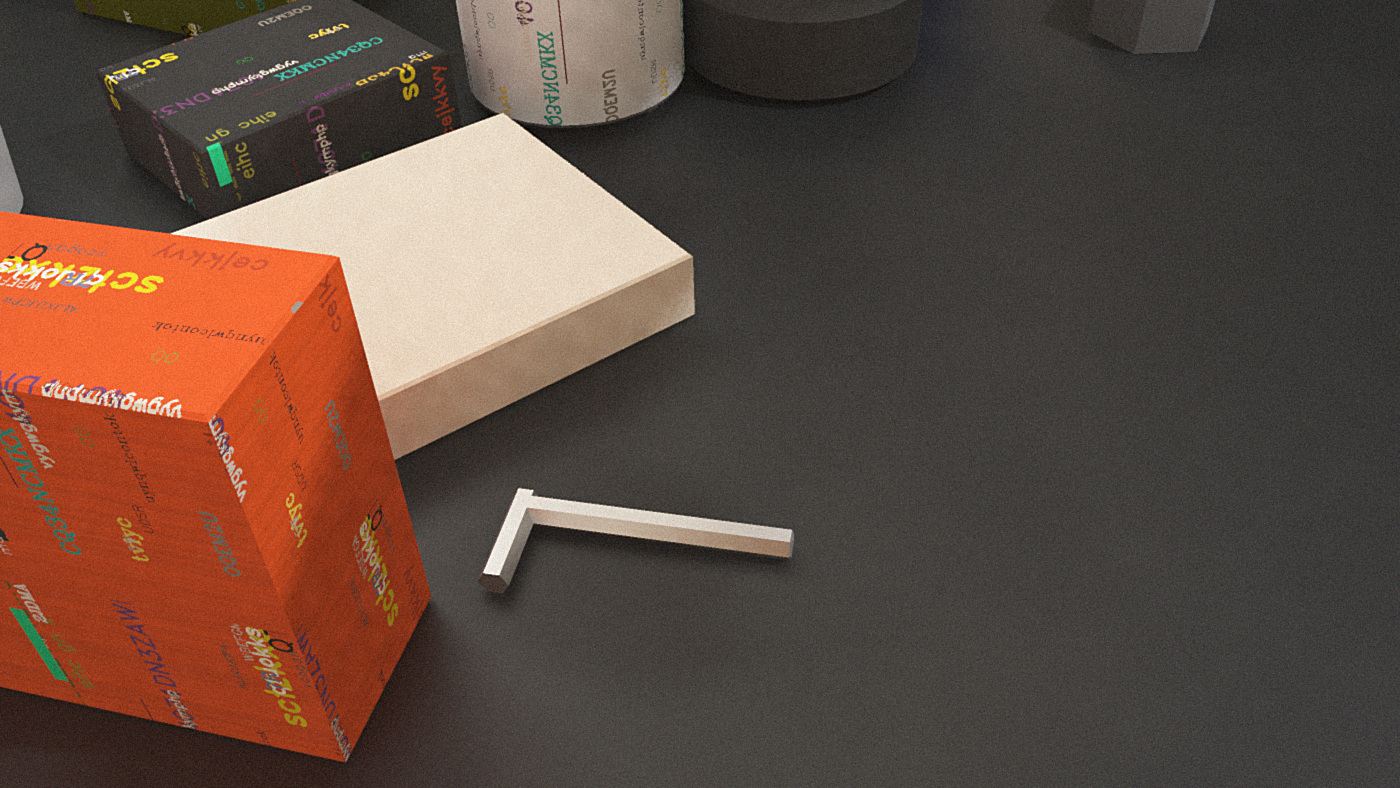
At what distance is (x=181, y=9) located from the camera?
44.6 cm

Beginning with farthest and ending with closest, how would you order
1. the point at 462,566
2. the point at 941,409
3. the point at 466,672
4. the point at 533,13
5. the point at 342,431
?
the point at 533,13 > the point at 941,409 > the point at 462,566 > the point at 466,672 > the point at 342,431

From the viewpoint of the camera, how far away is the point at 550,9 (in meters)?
0.362

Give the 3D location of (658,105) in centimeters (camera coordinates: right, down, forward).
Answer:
(-1.4, -9.6, 39.9)

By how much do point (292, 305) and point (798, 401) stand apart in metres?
0.142

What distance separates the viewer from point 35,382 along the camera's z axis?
171mm

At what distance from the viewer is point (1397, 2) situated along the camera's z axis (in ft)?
1.487

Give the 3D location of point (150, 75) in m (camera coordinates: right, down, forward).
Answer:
(-0.168, -0.097, 0.367)

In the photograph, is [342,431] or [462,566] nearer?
[342,431]

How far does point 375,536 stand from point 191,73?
214 millimetres

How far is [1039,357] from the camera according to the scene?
1.001 feet

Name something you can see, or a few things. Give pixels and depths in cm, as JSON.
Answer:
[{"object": "hex key", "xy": [621, 526], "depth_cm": 25.9}]

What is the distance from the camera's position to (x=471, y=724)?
0.752 ft

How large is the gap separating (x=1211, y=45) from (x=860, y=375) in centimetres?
22.7

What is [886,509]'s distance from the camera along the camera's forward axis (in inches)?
10.54

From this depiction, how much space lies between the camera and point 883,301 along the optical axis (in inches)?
12.74

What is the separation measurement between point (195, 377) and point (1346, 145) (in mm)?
352

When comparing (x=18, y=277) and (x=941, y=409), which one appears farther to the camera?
(x=941, y=409)
